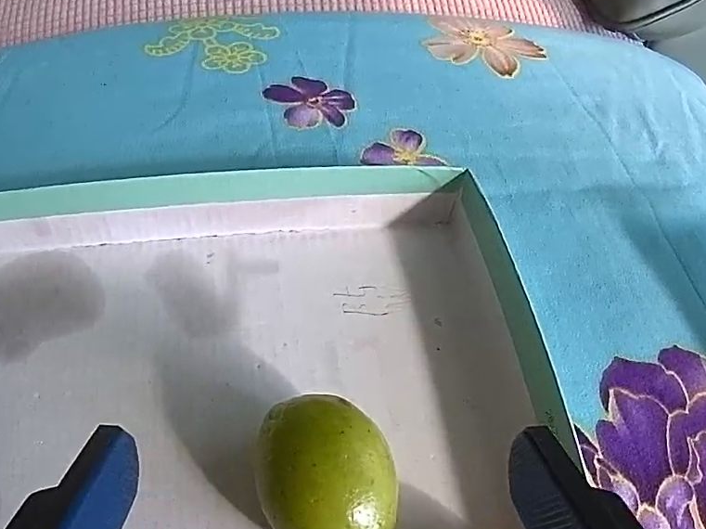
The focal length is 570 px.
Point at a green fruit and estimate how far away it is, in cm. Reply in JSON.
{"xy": [324, 463], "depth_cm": 13.8}
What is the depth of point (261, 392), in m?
0.185
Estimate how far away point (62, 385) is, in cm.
18.1
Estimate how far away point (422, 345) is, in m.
0.198
